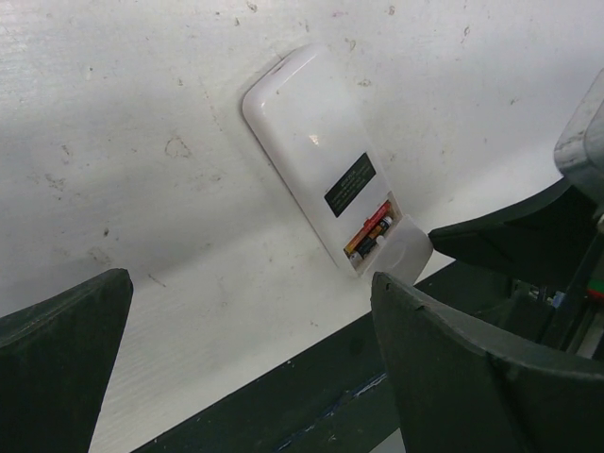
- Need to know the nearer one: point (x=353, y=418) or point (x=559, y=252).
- point (x=559, y=252)
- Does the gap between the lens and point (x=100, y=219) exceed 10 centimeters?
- yes
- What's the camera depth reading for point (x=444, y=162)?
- ~31.3 centimeters
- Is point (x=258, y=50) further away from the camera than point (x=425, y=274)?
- no
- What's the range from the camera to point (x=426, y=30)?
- ~26.7 centimeters
